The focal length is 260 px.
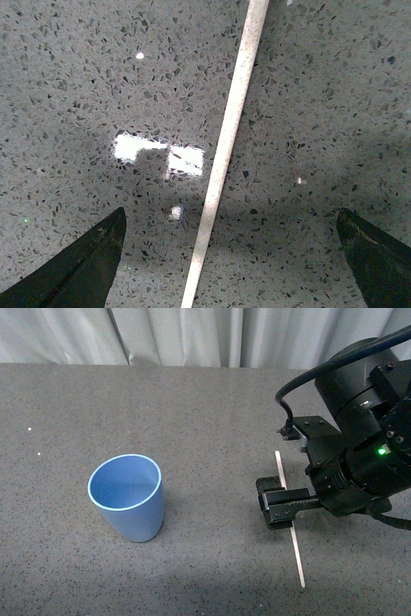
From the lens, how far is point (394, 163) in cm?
10.1

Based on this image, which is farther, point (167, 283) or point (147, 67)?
point (167, 283)

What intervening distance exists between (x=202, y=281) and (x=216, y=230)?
28mm

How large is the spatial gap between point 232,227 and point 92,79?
0.086m

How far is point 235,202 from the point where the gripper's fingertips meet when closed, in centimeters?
1.1

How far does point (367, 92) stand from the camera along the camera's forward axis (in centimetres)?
9.7

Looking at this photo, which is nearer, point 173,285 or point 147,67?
point 147,67

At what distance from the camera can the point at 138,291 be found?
125mm

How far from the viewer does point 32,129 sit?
11.1 centimetres

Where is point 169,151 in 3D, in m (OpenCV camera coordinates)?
(-0.015, -0.002, 0.108)

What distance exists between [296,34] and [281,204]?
0.067 m

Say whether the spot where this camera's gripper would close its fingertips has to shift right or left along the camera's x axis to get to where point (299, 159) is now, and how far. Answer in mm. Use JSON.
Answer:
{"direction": "right", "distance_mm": 30}

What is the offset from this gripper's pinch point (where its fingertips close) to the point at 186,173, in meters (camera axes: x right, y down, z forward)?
(-0.016, -0.016, 0.009)

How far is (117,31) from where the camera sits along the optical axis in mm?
99

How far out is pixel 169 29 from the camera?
0.318ft

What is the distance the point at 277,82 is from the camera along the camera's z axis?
9.8 cm

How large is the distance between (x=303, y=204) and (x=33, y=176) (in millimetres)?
121

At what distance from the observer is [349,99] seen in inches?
3.84

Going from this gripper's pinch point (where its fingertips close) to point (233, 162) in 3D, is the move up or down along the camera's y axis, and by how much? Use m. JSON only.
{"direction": "up", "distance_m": 0.020}

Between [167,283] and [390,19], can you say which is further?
[167,283]

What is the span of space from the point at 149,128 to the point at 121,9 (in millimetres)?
46

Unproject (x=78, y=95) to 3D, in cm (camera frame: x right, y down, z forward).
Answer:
(-5.3, -2.6, 10.6)

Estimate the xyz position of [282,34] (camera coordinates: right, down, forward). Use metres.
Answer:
(0.028, -0.045, 0.094)

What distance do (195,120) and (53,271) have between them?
0.068 meters

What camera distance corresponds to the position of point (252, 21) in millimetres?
91
